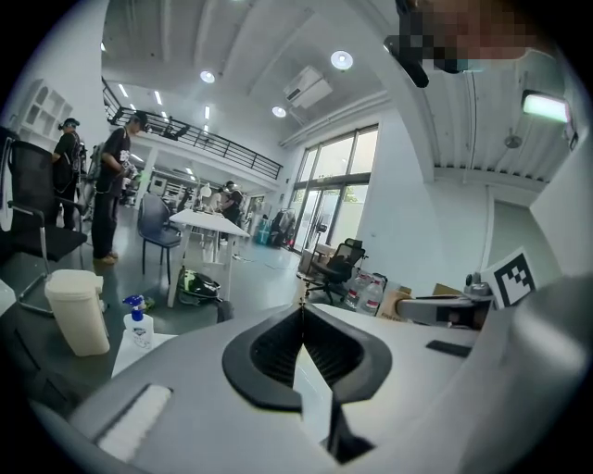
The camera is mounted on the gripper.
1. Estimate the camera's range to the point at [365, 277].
Looks like 1.953 m.
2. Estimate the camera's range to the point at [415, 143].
Looks like 1.258 m.
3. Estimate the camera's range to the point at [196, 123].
Looks like 4.354 m.
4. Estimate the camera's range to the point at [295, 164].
Looks like 5.432 m.
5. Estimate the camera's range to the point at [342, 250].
Looks like 2.478 m.
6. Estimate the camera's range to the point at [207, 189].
Looks like 1.500 m.
